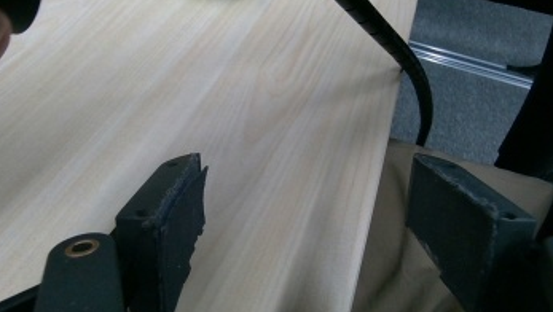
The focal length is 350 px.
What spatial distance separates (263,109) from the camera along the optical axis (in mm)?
199

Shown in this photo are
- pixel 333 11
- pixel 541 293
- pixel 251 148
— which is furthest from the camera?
pixel 333 11

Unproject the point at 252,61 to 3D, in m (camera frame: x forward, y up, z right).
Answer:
(0.222, 0.061, -0.015)

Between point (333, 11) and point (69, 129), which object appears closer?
point (69, 129)

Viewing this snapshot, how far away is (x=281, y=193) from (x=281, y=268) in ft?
0.119

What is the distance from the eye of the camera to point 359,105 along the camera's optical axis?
20.5 cm

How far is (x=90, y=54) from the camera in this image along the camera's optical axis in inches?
8.52

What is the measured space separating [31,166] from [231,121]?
101mm

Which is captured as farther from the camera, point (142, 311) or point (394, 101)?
point (394, 101)

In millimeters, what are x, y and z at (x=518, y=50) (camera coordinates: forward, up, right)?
(1268, 392, 894)

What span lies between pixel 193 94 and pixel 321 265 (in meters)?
0.119

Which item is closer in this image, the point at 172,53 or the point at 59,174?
the point at 59,174

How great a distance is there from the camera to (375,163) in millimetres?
182

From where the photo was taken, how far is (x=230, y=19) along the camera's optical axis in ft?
0.806

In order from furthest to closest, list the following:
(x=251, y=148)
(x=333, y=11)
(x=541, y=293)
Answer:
1. (x=333, y=11)
2. (x=251, y=148)
3. (x=541, y=293)

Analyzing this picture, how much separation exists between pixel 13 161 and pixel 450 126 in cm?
108.7

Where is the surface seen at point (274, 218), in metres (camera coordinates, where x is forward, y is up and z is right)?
(0.160, -0.029, -0.001)

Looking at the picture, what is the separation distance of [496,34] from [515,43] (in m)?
0.076

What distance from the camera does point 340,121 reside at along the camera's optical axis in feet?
0.646

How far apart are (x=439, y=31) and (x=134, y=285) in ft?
4.858

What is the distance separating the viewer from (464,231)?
0.081 metres

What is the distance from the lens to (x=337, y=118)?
198 millimetres

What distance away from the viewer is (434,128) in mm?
1028
